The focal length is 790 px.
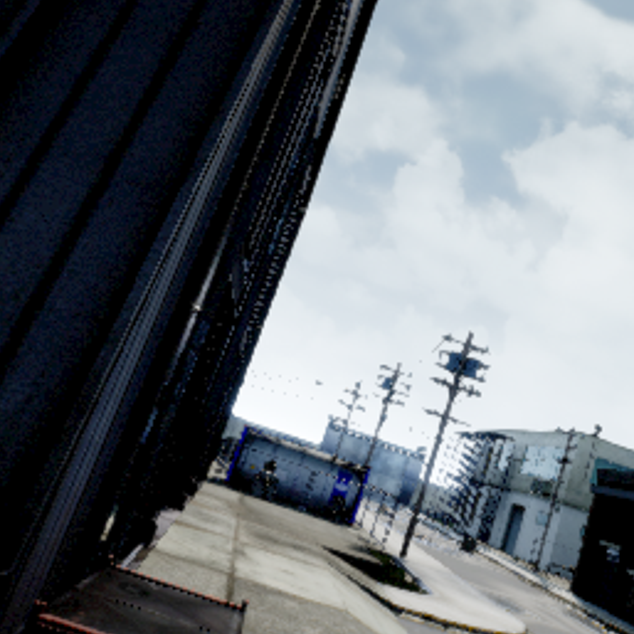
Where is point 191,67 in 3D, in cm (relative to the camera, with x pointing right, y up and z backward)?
(-85, 174, -546)

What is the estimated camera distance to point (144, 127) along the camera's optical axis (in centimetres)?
525

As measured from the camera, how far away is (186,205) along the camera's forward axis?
500 cm

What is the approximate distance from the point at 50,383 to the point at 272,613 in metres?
9.27

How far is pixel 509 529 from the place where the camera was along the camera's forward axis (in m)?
65.6

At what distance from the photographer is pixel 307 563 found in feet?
63.1

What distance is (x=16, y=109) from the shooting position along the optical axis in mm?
5150

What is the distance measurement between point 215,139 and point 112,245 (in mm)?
948

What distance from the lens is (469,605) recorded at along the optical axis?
83.6ft

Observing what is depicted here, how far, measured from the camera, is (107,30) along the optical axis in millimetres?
5455

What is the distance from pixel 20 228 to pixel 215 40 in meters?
1.89

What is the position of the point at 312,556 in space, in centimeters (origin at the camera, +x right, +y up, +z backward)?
(-1, -596, -2081)

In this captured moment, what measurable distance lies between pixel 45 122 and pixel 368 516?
4996 cm

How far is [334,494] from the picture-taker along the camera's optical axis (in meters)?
41.5

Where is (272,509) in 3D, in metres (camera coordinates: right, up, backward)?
(-1.46, -6.86, -29.92)

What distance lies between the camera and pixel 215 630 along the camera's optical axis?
19.2 ft

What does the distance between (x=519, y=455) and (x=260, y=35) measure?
217 ft
